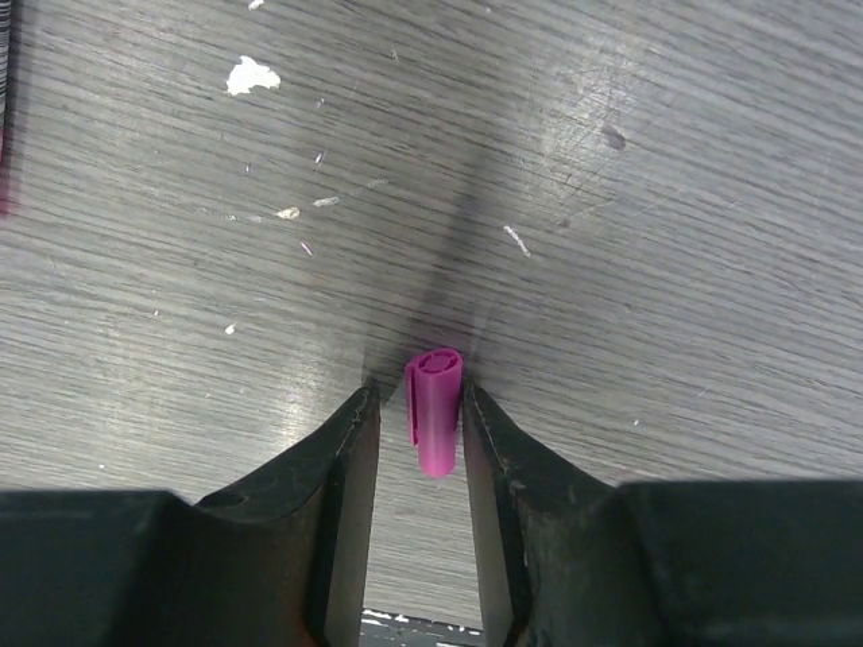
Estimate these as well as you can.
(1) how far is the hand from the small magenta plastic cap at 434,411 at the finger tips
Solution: 0.9 cm
